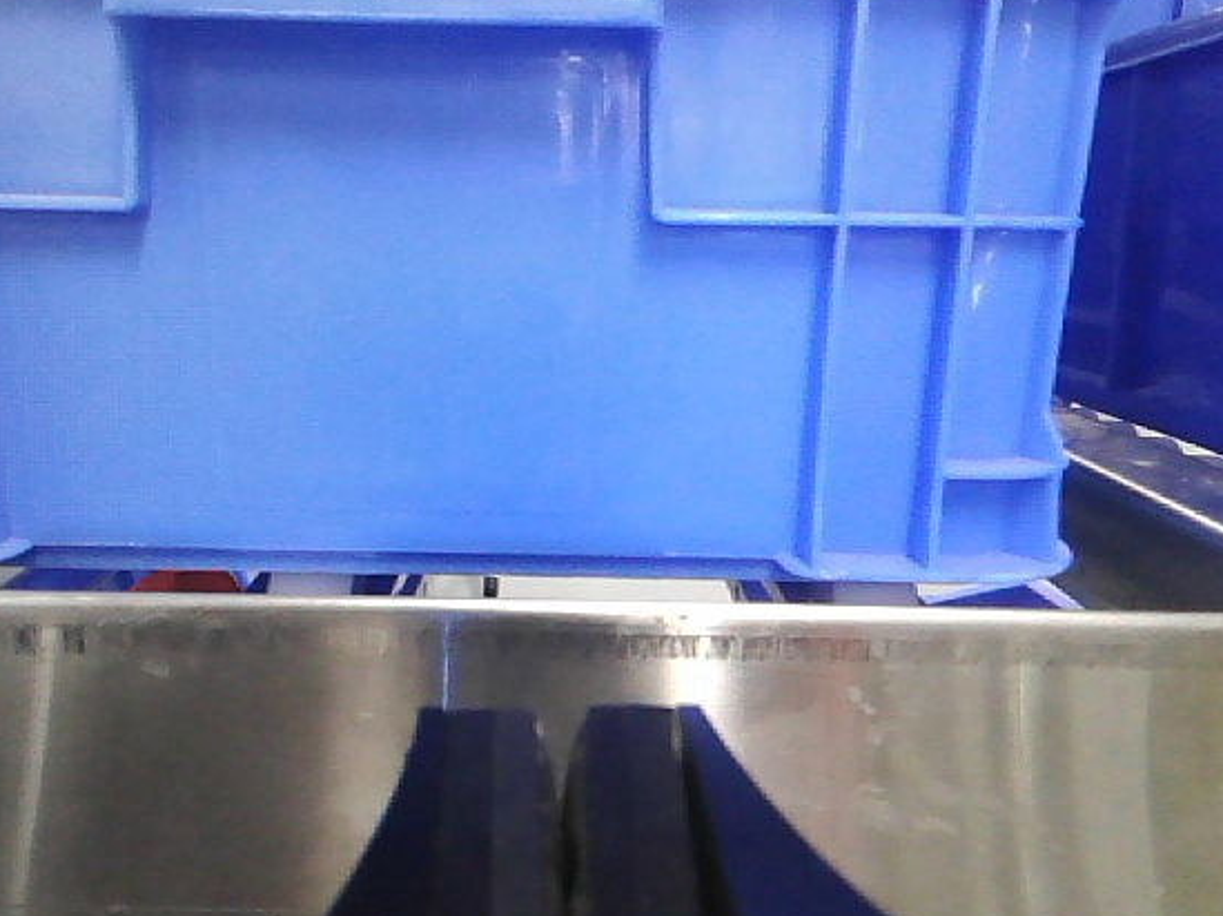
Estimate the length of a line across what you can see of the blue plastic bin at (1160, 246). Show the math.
Physical span ≈ 16.2 cm
Edge pixels: (1160, 30), (1160, 429)
Span in the image = 429 - 30 = 399 px
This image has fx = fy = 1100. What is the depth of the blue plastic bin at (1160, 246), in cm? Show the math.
Distance = focal length * physical span / span in the image = 1100 * 16.2 / 399 = 44.7 cm
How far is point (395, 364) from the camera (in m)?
0.266
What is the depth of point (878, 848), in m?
0.224
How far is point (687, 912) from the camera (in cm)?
8.2
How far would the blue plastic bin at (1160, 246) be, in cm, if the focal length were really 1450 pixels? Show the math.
Distance = focal length * physical span / span in the image = 1450 * 16.2 / 399 = 58.9 cm
